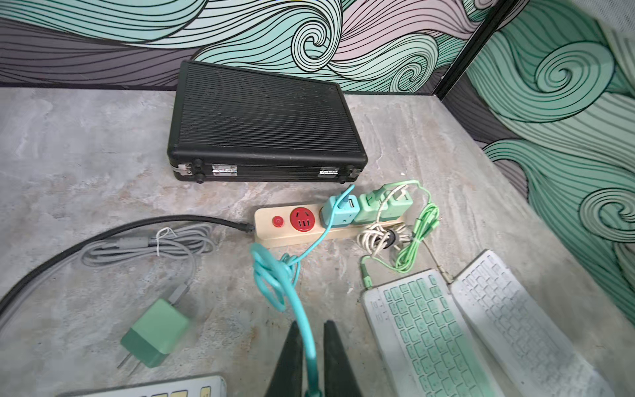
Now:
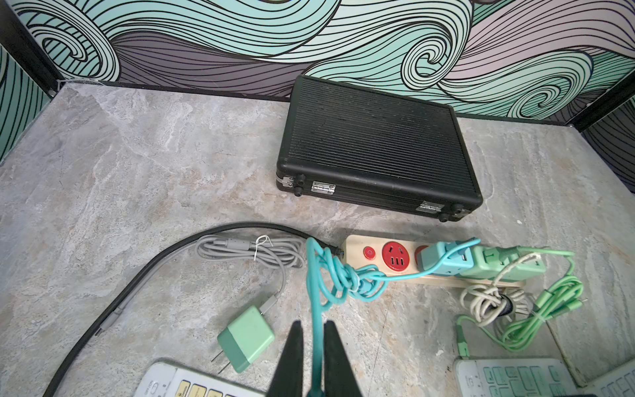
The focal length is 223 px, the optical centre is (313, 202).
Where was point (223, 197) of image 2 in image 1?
[111, 199]
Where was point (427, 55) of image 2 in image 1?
[311, 38]
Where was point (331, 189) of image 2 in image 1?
[233, 169]
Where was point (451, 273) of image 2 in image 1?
[347, 222]
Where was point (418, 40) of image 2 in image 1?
[300, 24]
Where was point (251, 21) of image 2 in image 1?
[115, 1]
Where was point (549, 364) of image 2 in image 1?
[428, 274]
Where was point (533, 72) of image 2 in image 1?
[399, 52]
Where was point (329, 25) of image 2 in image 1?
[208, 7]
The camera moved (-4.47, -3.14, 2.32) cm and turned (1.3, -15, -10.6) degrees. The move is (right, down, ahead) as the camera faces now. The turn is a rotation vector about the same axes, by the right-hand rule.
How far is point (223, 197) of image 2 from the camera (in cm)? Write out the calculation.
Match in image 1: (111, 199)
Lens distortion: small
Without the rotation = (111, 199) rotated by (-1.3, 15, 10.6) degrees = (201, 178)
Disparity in x = 201 - 223 = -22 px
Pixels from centre = 201 - 313 = -112 px
Depth = (focal length × move right - pixels from centre × move ahead) / disparity = (223 × (-4.47) - (-112) × 2.32) / (-22) = (-996.81 - (-259.84)) / (-22) = -736.97 / (-22) = 33.5 cm
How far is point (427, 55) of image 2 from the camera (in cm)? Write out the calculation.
Match in image 1: (311, 38)
Lens distortion: small, but non-square pixels can throw off triangulation
Estimated depth ≈ 44.1 cm
